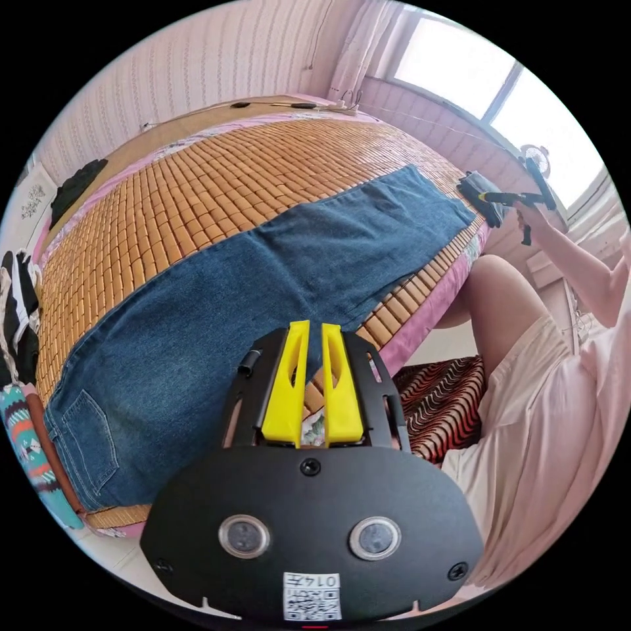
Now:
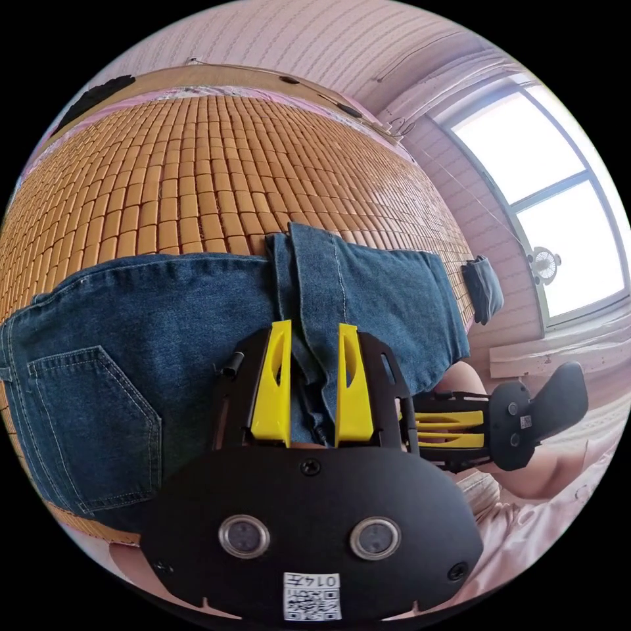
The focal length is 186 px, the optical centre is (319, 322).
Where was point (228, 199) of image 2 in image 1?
[265, 193]
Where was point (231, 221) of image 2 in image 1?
[274, 202]
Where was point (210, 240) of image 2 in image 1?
[268, 214]
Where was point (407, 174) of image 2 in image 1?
[377, 133]
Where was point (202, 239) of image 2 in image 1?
[262, 215]
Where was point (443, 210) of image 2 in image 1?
[422, 149]
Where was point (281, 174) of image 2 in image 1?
[287, 170]
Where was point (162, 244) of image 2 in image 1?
[239, 224]
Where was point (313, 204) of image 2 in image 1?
[317, 179]
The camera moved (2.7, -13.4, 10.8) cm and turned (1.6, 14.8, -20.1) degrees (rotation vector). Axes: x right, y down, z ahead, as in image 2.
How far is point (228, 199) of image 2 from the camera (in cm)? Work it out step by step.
Match in image 1: (265, 193)
Lens distortion: too large to triangulate
Estimated depth ≈ 20.1 cm
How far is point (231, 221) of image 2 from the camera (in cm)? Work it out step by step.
Match in image 1: (274, 202)
Lens distortion: too large to triangulate
Estimated depth ≈ 19.7 cm
